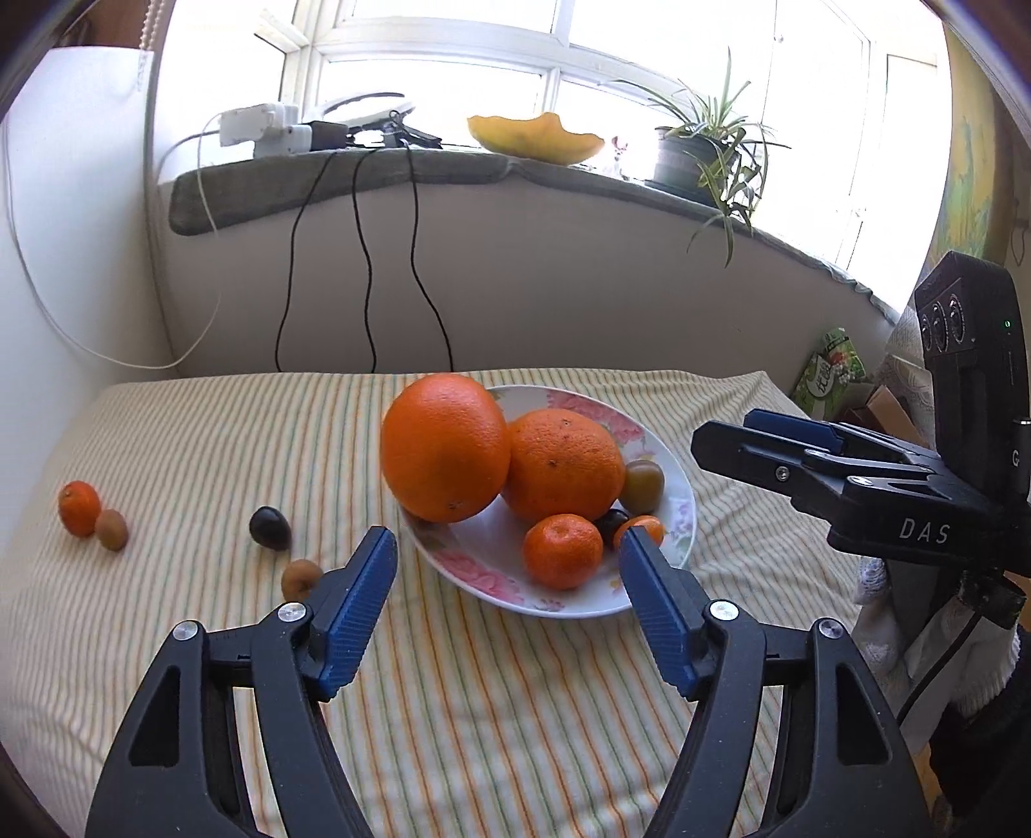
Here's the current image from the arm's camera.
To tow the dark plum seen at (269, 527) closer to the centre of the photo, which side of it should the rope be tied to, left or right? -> Right
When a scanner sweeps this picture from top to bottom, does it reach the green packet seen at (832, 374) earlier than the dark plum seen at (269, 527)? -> Yes
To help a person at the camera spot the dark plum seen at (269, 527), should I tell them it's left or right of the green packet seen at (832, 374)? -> Left
